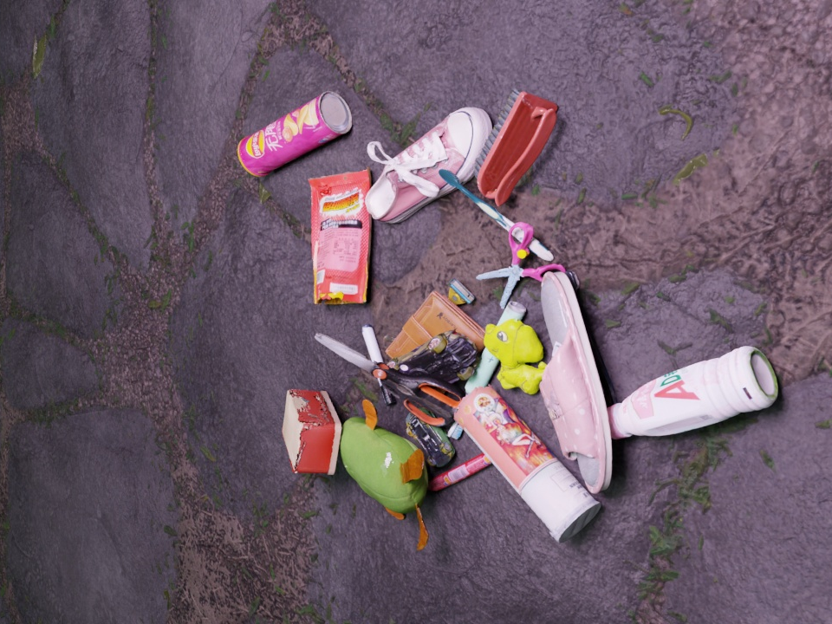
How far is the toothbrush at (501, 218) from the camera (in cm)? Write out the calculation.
Edges: (441, 170), (552, 260)
Actual span parallel to the image plane ≈ 18.8 cm
Span in pixels = sqrt((552 - 441)^2 + (260 - 170)^2) = 143 px
Focal length ≈ 800 px
Depth = focal length * actual span / span in pixels = 800 * 18.8 / 143 = 105.2 cm
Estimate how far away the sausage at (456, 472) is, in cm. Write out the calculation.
Edges: (428, 488), (488, 458)
Actual span parallel to the image plane ≈ 9.5 cm
Span in pixels = sqrt((488 - 428)^2 + (488 - 458)^2) = 67 px
Depth = focal length * actual span / span in pixels = 800 * 9.5 / 67 = 113.4 cm
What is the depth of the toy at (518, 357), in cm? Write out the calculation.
Edges: (503, 321), (534, 394)
Actual span parallel to the image plane ≈ 10.3 cm
Span in pixels = sqrt((534 - 503)^2 + (394 - 321)^2) = 79 px
Depth = focal length * actual span / span in pixels = 800 * 10.3 / 79 = 104.3 cm
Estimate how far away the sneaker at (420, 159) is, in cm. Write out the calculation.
Edges: (373, 218), (487, 113)
Actual span parallel to the image plane ≈ 21.7 cm
Span in pixels = sqrt((487 - 373)^2 + (218 - 113)^2) = 155 px
Depth = focal length * actual span / span in pixels = 800 * 21.7 / 155 = 112.0 cm
